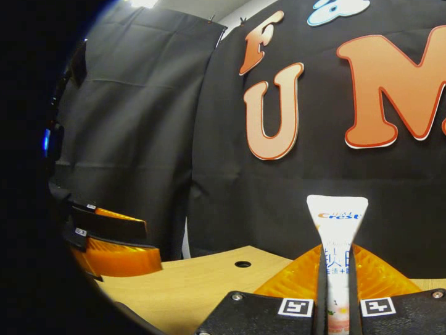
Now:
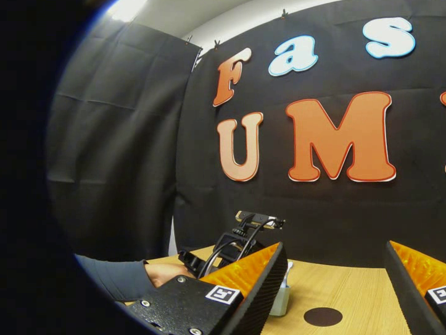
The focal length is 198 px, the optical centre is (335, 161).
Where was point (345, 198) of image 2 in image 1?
[437, 173]
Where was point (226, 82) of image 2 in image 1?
[255, 47]
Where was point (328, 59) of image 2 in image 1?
[383, 2]
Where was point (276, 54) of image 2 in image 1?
[315, 8]
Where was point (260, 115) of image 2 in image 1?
[299, 65]
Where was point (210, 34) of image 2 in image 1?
[236, 15]
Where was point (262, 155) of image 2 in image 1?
[303, 116]
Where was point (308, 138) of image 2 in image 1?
[374, 82]
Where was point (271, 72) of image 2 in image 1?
[310, 23]
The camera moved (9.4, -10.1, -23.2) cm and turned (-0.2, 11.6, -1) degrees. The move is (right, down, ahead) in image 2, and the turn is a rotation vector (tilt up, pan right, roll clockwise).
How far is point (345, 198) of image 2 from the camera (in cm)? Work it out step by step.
Same point in image 1: (437, 173)
Lens distortion: too large to triangulate
Depth by eye ≈ 58.3 cm
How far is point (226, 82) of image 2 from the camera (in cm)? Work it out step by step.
Same point in image 1: (255, 47)
Lens distortion: too large to triangulate
Depth by eye ≈ 79.1 cm
